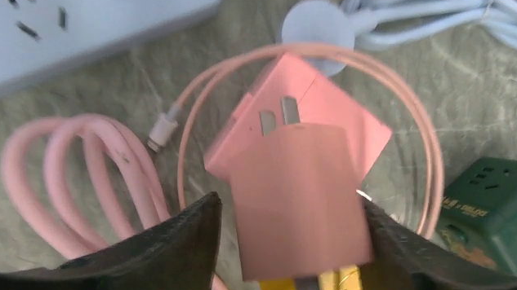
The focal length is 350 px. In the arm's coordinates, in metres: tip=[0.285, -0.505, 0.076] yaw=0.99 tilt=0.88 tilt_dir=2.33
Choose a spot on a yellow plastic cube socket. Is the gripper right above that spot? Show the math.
Yellow plastic cube socket: at (278, 289)
Spot straight below the gripper: (287, 200)
Error right in the image ≈ -0.003 m
Error up in the image ≈ -0.039 m
Image right, in the arm's axes = (cos(yaw), sin(yaw)) = (cos(0.99), sin(0.99)) = (0.549, 0.836)
Image up, in the arm's axes = (-sin(yaw), cos(yaw)) = (-0.836, 0.549)
Move = error right × image right + error up × image up = -0.003 × (0.549, 0.836) + (-0.039) × (-0.836, 0.549) = (0.031, -0.024) m
Goal = tip + move = (0.285, -0.505) + (0.031, -0.024) = (0.316, -0.529) m
Length of the move = √(0.031² + (-0.024)²) = 0.039 m
Lined up (within 0.02 m)? 0.039 ≥ 0.02, so no
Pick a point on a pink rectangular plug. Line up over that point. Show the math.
Pink rectangular plug: at (289, 79)
Spot straight below the gripper: (287, 200)
Error right in the image ≈ -0.001 m
Error up in the image ≈ 0.049 m
Image right, in the arm's axes = (cos(yaw), sin(yaw)) = (cos(0.99), sin(0.99)) = (0.549, 0.836)
Image up, in the arm's axes = (-sin(yaw), cos(yaw)) = (-0.836, 0.549)
Move = error right × image right + error up × image up = -0.001 × (0.549, 0.836) + 0.049 × (-0.836, 0.549) = (-0.042, 0.026) m
Goal = tip + move = (0.285, -0.505) + (-0.042, 0.026) = (0.243, -0.479) m
Length of the move = √((-0.042)² + 0.026²) = 0.049 m
Lined up before moving (within 0.02 m)? 0.049 ≥ 0.02, so no
